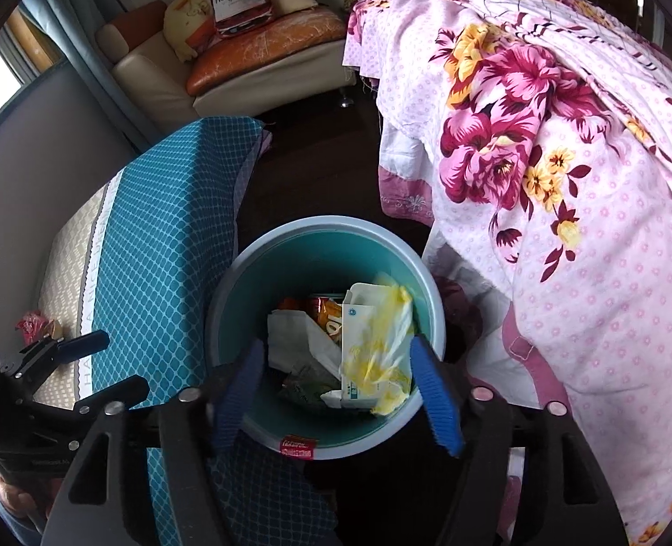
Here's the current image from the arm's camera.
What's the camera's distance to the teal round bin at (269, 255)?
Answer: Approximately 0.303 metres.
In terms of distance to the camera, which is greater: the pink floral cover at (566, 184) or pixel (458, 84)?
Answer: Pixel (458, 84) is further.
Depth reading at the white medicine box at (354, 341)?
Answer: Its depth is about 0.294 metres.
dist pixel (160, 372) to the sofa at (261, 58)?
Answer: Close to 1.023 metres.
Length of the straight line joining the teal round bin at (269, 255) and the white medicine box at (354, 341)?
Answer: 0.134 metres
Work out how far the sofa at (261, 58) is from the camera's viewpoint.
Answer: Roughly 0.743 metres from the viewpoint.
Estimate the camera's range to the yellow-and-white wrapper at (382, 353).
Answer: Approximately 0.282 metres.
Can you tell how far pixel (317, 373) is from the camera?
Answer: That's 0.295 metres.
